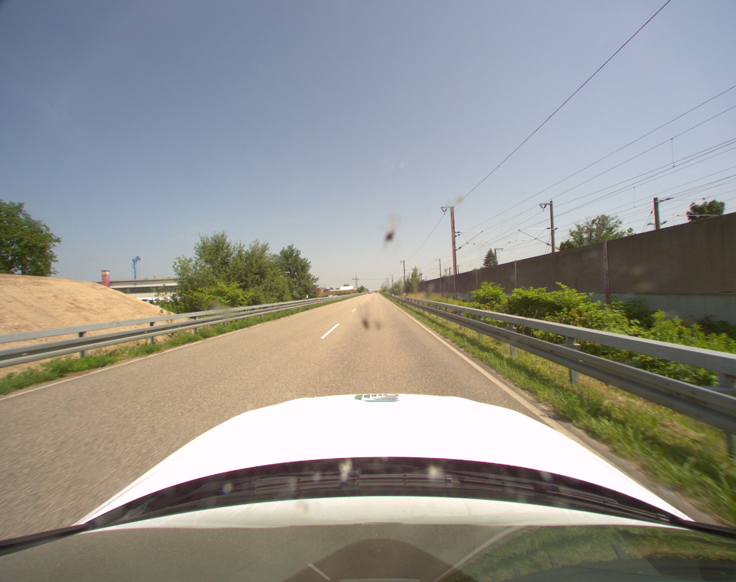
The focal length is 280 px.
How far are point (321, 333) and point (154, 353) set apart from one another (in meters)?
4.94

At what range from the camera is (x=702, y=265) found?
830cm

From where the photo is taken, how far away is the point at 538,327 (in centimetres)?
526

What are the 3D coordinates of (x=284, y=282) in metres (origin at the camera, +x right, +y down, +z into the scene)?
(-7.33, -0.55, 22.87)

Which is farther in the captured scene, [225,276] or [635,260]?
[225,276]

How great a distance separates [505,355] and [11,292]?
14.8 meters

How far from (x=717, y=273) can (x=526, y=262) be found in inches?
398

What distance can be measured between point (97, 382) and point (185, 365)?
4.53 ft

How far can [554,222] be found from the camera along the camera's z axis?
3395cm

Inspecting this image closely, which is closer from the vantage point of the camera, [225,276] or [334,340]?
[334,340]

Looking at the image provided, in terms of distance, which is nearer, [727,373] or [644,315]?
[727,373]

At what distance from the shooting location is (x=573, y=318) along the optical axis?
744cm

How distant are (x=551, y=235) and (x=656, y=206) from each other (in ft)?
35.1

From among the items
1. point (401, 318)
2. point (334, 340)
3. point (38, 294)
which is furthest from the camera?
point (401, 318)

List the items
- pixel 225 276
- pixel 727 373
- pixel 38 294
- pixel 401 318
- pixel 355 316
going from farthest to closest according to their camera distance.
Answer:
1. pixel 225 276
2. pixel 355 316
3. pixel 401 318
4. pixel 38 294
5. pixel 727 373

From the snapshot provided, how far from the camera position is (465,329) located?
10280 mm

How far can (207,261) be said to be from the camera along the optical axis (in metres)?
21.1

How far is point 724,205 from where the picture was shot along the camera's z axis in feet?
109

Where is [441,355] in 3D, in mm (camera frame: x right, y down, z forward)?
(1619, 1541, 6511)

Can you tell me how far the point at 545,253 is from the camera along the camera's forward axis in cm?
1594

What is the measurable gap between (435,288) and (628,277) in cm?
3530

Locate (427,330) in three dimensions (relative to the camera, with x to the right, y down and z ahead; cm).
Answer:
(208, 156, 1062)

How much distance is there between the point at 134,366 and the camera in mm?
6144
